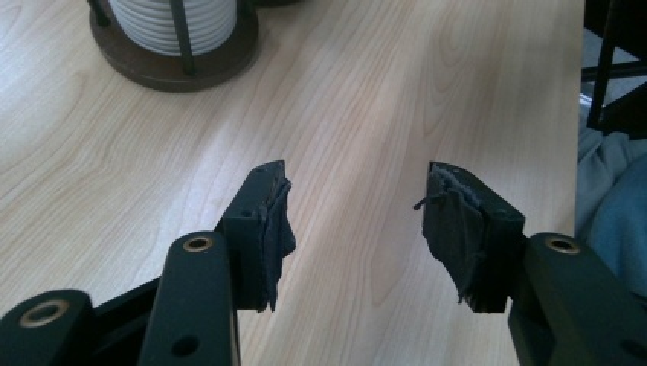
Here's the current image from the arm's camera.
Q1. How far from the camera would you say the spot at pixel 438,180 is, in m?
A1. ~0.100 m

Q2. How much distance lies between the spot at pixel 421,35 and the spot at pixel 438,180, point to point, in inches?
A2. ~9.1 in

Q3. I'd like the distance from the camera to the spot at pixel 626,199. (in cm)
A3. ~23.4 cm

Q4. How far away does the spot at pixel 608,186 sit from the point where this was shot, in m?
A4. ~0.261 m

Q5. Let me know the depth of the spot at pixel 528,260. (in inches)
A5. ~2.8 in

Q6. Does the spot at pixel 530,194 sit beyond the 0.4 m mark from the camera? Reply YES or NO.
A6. NO

